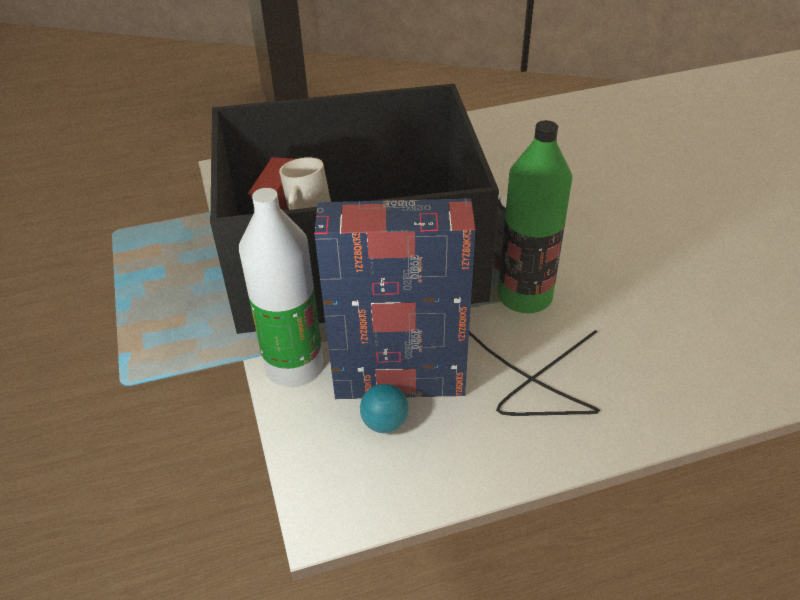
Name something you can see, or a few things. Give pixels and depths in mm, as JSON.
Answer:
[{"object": "ball", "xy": [384, 408], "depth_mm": 1044}]

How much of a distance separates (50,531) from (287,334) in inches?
47.18

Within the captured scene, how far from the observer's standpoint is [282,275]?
3.269 ft

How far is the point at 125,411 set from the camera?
216.2cm

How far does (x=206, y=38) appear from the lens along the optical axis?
12.096ft

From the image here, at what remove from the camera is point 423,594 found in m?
1.78

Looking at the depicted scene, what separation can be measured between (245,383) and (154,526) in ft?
1.54

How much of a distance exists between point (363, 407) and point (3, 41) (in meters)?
3.52

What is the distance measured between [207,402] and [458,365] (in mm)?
1267

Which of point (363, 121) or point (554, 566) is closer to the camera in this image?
point (363, 121)

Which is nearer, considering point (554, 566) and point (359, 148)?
point (359, 148)

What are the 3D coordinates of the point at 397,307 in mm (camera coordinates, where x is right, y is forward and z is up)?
(-3, 1003, -9)

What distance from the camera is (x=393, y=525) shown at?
988 millimetres

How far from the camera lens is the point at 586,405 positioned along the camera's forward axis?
1111mm

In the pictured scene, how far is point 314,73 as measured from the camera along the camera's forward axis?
346.8cm

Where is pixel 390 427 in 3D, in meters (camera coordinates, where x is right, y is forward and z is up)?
(-0.013, 1.054, -0.169)

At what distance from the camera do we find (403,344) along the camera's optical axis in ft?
3.45
